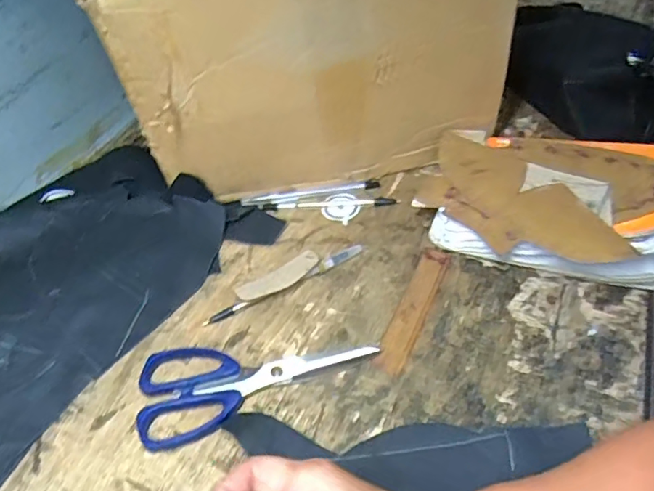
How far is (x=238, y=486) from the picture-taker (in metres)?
0.27

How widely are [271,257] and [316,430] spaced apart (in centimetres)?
18.0

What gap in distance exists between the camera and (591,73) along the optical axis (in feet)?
1.85

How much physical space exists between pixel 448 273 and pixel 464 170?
0.10 metres

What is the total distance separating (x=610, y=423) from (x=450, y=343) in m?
0.12

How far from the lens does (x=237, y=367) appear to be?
42.7 centimetres

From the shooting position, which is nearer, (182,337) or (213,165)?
(182,337)

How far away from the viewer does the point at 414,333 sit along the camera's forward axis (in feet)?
1.43

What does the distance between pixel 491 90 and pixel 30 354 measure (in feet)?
1.62

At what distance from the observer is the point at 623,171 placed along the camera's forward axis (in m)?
0.45

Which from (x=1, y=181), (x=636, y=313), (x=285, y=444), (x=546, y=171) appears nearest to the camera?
(x=285, y=444)

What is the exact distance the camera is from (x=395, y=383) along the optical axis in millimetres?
408

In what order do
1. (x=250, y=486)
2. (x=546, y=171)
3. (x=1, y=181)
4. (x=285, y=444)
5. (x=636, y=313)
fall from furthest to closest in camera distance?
(x=1, y=181)
(x=546, y=171)
(x=636, y=313)
(x=285, y=444)
(x=250, y=486)

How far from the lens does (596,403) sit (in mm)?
380

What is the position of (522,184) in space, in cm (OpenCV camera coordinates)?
(17.2, -5.3, 47.0)

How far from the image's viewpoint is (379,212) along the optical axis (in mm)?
539

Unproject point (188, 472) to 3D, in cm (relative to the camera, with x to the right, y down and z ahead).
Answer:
(-9.9, 16.1, 37.8)

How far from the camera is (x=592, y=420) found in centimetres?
37.1

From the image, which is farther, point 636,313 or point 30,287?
point 30,287

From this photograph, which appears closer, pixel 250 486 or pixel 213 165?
pixel 250 486

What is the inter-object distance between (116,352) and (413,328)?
256 mm

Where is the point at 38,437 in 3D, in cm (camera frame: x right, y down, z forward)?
(-22.4, 14.9, 41.1)

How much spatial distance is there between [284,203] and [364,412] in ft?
0.80
